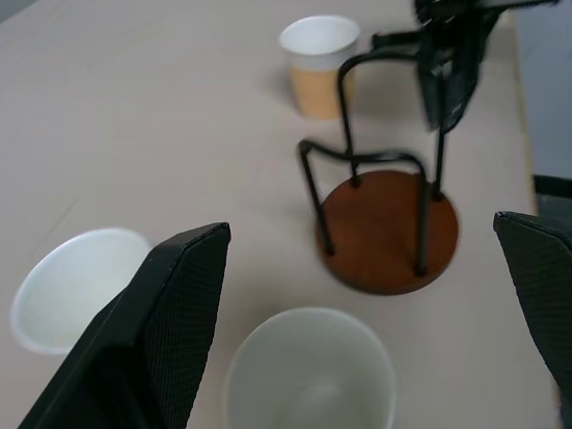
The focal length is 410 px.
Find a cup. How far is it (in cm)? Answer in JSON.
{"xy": [319, 42], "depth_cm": 39.9}
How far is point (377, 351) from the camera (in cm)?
17.6
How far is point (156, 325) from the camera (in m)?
0.063
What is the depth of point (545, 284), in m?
0.082
